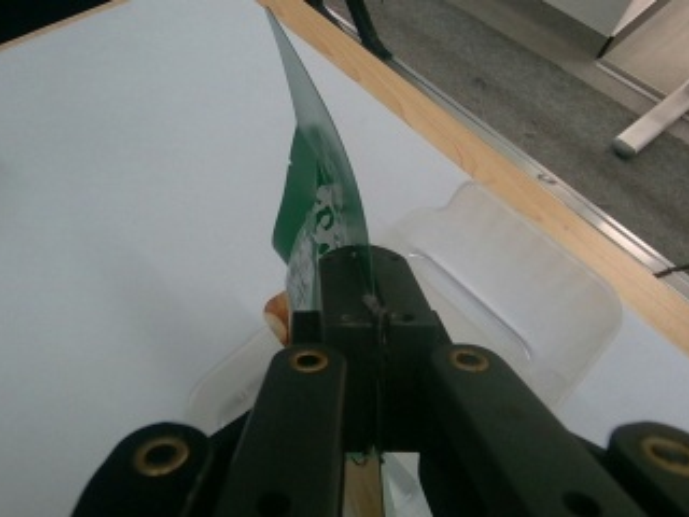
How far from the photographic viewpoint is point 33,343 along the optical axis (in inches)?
12.73

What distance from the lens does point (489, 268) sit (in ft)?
1.149

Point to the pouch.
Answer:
[326,205]

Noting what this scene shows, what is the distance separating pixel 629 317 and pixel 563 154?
3.520ft

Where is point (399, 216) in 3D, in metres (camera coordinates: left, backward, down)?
(-0.046, -0.403, -0.036)

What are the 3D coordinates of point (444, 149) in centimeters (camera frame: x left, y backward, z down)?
(-9.9, -47.0, -10.8)

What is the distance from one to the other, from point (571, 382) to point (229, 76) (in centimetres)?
40.5

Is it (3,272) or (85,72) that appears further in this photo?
(85,72)

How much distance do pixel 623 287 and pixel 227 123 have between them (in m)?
0.379

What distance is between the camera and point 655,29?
1.619 meters

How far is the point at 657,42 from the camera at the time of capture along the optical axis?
1587 millimetres

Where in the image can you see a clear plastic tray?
(517, 294)

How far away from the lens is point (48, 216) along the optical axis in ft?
1.223

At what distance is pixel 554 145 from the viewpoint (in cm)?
133.9

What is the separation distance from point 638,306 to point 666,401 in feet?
0.271

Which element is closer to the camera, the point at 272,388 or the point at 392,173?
the point at 272,388

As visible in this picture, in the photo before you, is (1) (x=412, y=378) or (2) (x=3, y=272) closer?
(1) (x=412, y=378)

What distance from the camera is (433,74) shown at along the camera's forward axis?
1434 millimetres

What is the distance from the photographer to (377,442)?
0.270 ft
